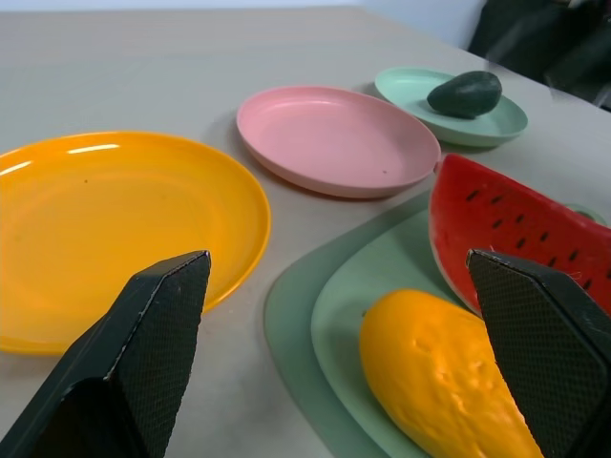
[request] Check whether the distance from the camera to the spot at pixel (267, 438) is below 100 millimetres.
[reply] No
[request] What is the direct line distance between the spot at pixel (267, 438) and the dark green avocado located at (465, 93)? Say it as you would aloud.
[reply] Four hundred eleven millimetres
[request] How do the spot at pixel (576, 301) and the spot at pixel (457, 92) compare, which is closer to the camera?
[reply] The spot at pixel (576, 301)
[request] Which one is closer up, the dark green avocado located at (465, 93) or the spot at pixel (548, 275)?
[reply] The spot at pixel (548, 275)
